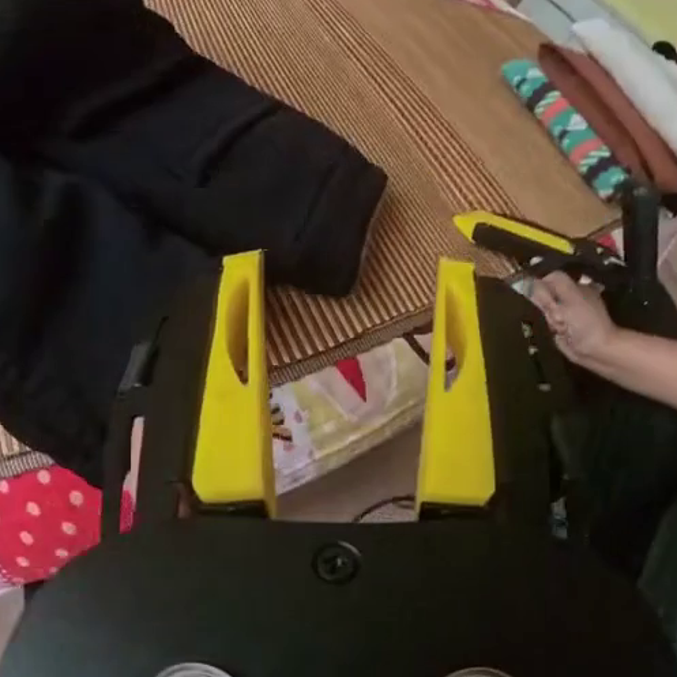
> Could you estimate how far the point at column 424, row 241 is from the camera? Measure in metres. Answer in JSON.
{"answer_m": 0.374}
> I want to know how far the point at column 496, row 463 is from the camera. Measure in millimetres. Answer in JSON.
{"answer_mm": 70}
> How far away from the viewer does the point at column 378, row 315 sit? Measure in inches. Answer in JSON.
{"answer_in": 12.4}
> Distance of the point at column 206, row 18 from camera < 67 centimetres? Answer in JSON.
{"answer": true}
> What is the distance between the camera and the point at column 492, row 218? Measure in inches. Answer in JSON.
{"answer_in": 15.2}
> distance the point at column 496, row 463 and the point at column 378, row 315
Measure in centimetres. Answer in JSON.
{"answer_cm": 24.9}
